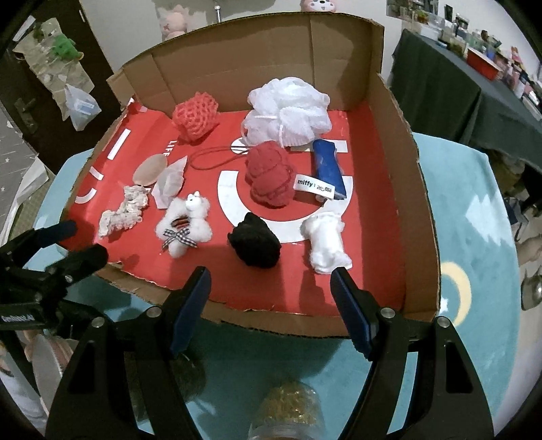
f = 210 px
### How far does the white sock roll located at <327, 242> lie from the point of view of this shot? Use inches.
Maybe 5.6 in.

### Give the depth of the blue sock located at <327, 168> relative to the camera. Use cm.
Roughly 17.7 cm.

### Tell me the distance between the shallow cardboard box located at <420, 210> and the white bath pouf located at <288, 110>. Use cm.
Close to 14.3 cm.

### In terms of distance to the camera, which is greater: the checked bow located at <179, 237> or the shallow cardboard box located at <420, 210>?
The checked bow is further.

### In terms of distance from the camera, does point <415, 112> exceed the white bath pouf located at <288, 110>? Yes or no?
yes

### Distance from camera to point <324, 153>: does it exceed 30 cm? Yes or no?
no

